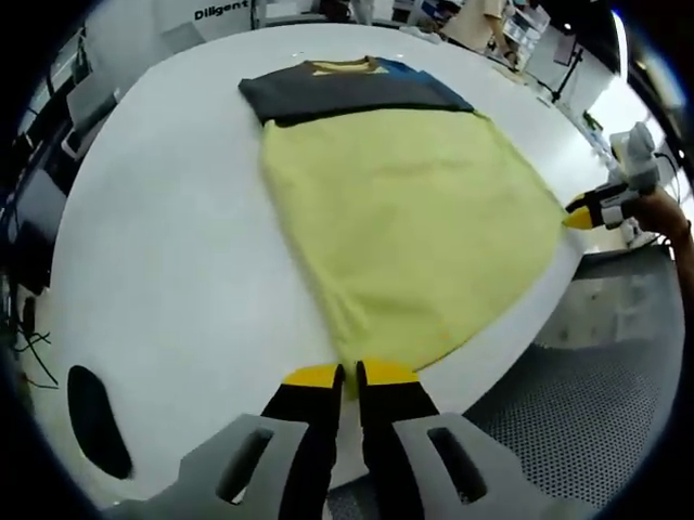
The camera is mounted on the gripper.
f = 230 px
For the surface at (535, 185) versus the garment at (407, 233), closer to the camera is the garment at (407, 233).
Along the camera's viewing axis, the surface at (165, 243) is 13 centimetres out.
Measured from the camera, the white table at (163, 271) is 13 centimetres away.
Measured in 3D, the distance from the garment at (407, 233) to the white table at (163, 271) is 18 centimetres.
The surface at (368, 392) lies at a distance from the surface at (478, 237) of about 15 centimetres.
The distance from the camera to the surface at (256, 156) is 18 centimetres.
Looking at the surface at (368, 392) and the surface at (478, 237), the camera sits closer to the surface at (368, 392).
